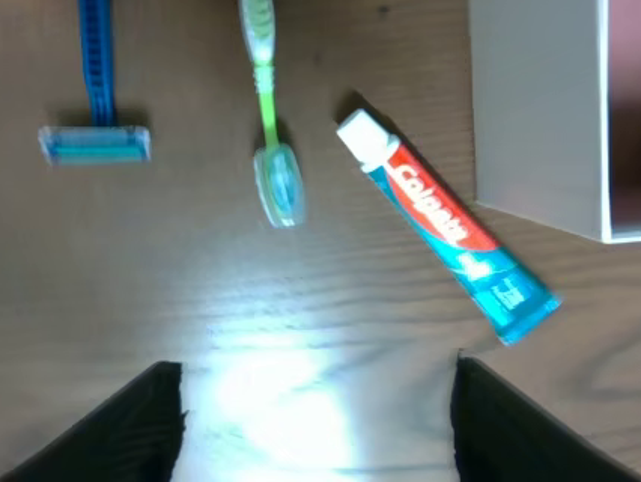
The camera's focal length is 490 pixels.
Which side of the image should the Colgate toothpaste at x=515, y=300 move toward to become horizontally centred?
left

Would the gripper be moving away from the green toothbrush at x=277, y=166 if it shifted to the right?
yes

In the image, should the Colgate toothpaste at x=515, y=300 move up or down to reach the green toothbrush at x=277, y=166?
up

